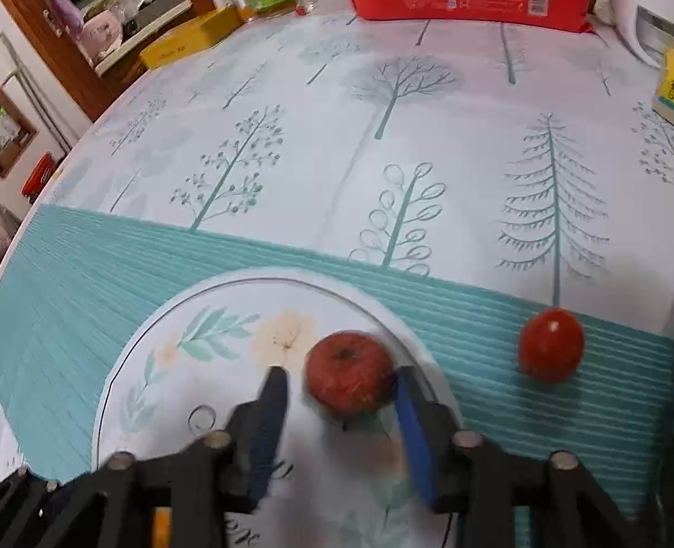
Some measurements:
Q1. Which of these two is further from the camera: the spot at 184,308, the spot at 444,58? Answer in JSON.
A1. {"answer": "spot at 444,58"}

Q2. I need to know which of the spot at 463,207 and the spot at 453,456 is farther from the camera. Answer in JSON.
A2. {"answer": "spot at 463,207"}

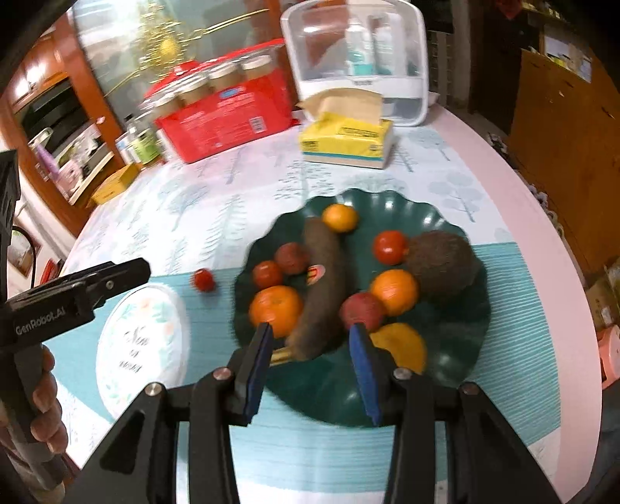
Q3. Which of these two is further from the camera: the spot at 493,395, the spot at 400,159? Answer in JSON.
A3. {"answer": "spot at 400,159"}

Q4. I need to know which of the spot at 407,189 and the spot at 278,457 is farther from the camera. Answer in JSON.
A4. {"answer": "spot at 407,189"}

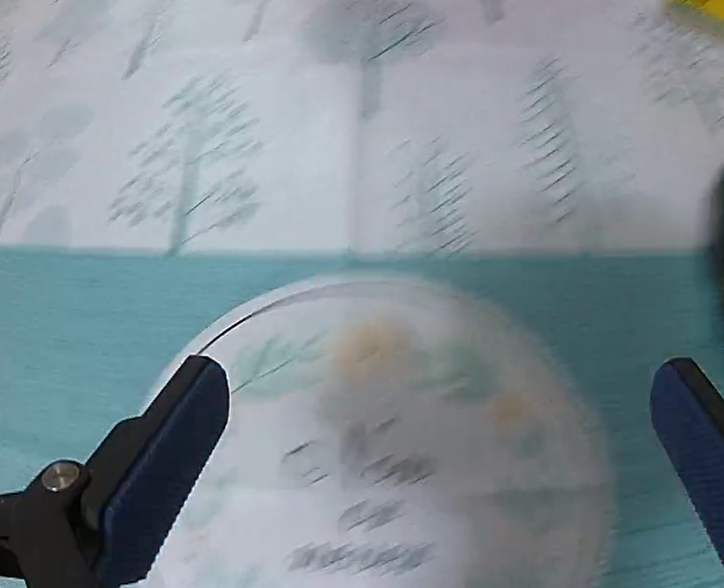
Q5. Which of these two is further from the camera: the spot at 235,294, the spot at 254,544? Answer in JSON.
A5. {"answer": "spot at 235,294"}

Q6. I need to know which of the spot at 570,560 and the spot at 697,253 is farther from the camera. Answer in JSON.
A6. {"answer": "spot at 697,253"}

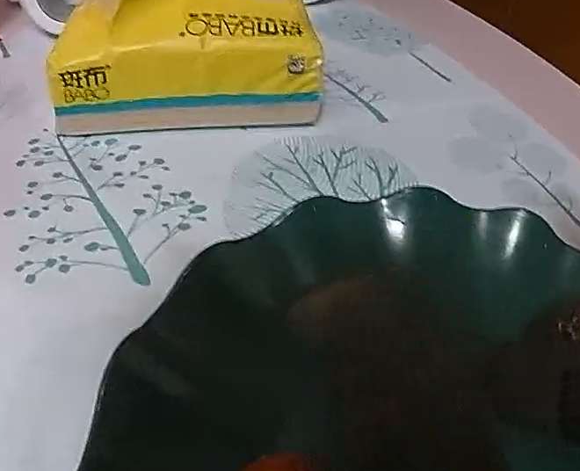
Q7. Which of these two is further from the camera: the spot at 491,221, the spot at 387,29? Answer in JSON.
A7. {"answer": "spot at 387,29"}

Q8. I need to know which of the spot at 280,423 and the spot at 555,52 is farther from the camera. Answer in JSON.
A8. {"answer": "spot at 555,52"}

